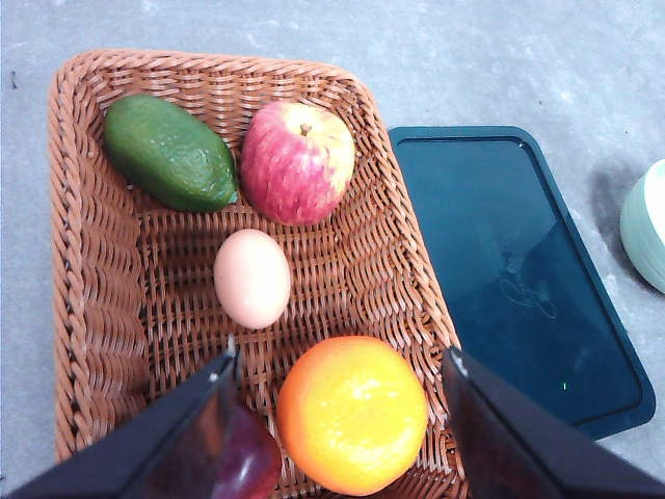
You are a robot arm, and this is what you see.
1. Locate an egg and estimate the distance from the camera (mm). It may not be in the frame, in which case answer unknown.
(251,277), 261 mm
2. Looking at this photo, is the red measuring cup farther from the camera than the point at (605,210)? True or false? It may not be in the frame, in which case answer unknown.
unknown
